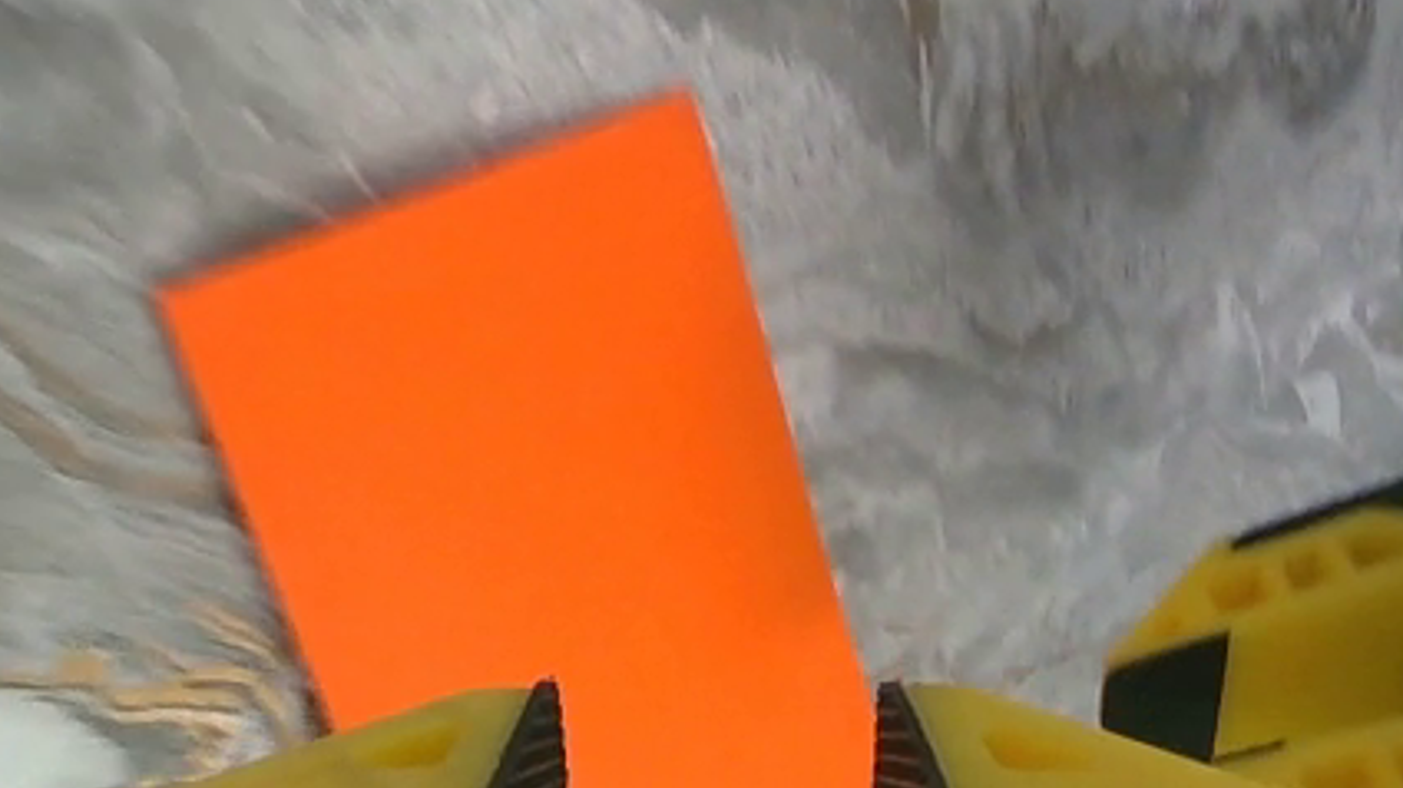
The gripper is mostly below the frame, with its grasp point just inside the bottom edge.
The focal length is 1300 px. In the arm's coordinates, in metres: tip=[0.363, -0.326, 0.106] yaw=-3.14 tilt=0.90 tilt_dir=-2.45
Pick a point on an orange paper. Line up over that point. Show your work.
Orange paper: at (491, 398)
Going straight down, the gripper lands at: (203, 591)
Gap right in the image ≈ 0.041 m
Gap up in the image ≈ 0.023 m
Image right, in the arm's axes = (cos(yaw), sin(yaw)) = (cos(-3.14), sin(-3.14)) = (-1.000, -0.002)
Image up, in the arm's axes = (-sin(yaw), cos(yaw)) = (0.002, -1.000)
Move = gap right × image right + gap up × image up = 0.041 × (-1.000, -0.002) + 0.023 × (0.002, -1.000) = (-0.041, -0.023) m
New position = tip + move = (0.363, -0.326) + (-0.041, -0.023) = (0.322, -0.349) m
Length of the move = √((-0.041)² + (-0.023)²) = 0.047 m
Lined up to begin with (within 0.02 m)? 0.047 ≥ 0.02, so no
